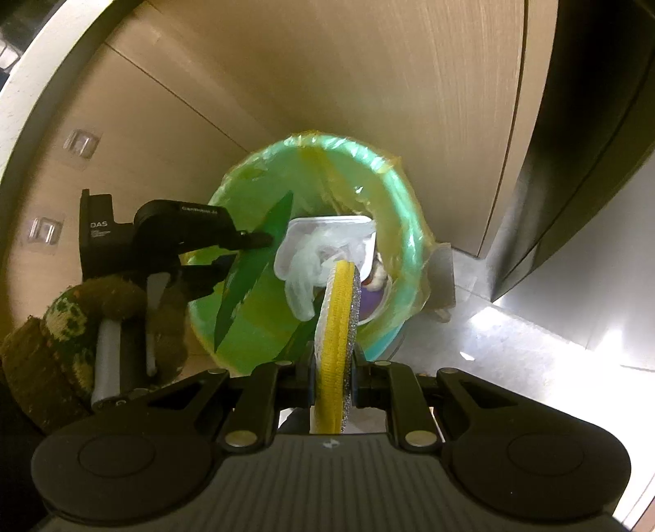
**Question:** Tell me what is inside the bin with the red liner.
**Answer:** The liner is yellow-green, not red; it holds a clear tray and other rubbish

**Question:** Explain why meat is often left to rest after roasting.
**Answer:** Resting helps the meat hold on to its juices when it is cut.

**Question:** In three-dimensional space, how far apart are point x=99, y=141 and the wooden cupboard wall at x=328, y=74? Roughly is fine. Tell me briefly.
**Answer:** Straight line: 279 millimetres.

**Question:** Depth estimate for the wooden cupboard wall at x=328, y=74, please. Roughly is fine. Answer in a sentence.
**Answer:** That's 254 millimetres.

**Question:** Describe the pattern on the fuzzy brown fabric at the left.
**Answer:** Green and yellow floral-like print

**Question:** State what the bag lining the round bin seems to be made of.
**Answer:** It seems to be made of thin, translucent plastic.

